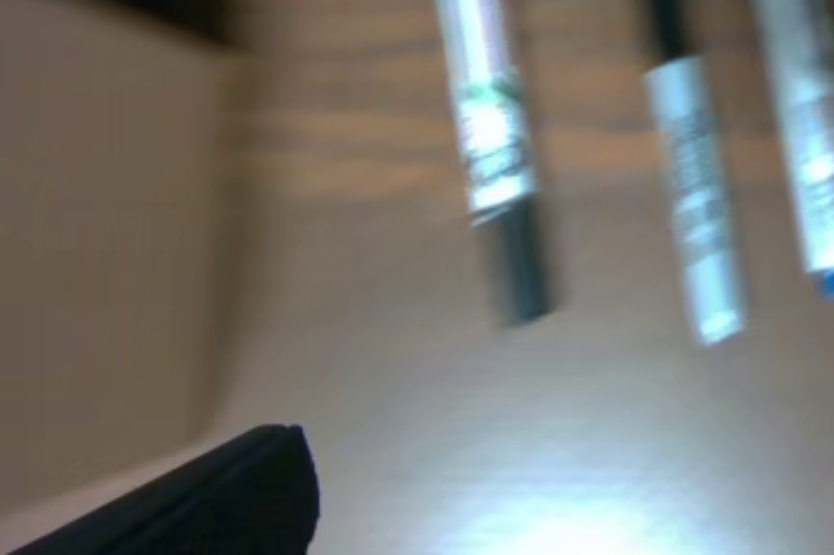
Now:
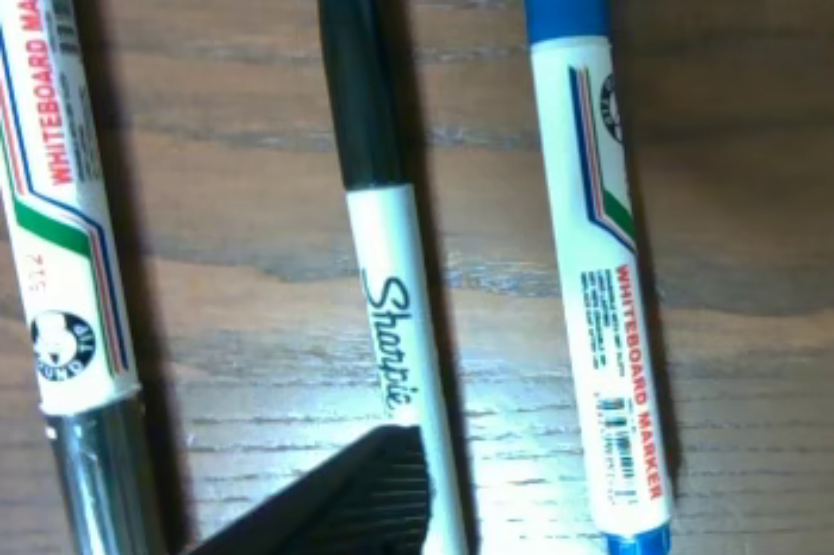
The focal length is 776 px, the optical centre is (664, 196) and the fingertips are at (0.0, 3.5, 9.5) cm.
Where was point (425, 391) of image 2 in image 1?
[716, 180]
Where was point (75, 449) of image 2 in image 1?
[503, 223]
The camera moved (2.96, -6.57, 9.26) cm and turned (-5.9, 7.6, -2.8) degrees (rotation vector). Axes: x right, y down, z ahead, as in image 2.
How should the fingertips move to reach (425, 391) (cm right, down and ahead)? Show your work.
Same point in image 1: (716, 180)
Lens distortion: small
Without the rotation = (716, 180) rotated by (5.9, -7.6, 2.8) degrees = (616, 100)
Disparity in y = 100 − 391 = -291 px
Pixels from centre = 100 − 196 = -96 px
Depth = (focal length × move down − pixels from centre × move ahead) / disparity = (776 × (-6.57) − (-96) × 9.26) / (-291) = (-5098.32 − (-888.96)) / (-291) = -4209.36 / (-291) = 14.5 cm
Right of the camera = (x − centre x) × depth / focal length = (425 − 664) × 14.5 / 776 = -4.5 cm
Down from the camera = (y − centre y) × depth / focal length = (391 − 196) × 14.5 / 776 = 3.6 cm
Offset = (right, down, depth) − fingertips = (-4.5, 3.6, 14.5) − (0.0, 3.5, 9.5) = (-4.5, 0.1, 5.0) cm
Between the fingers? no
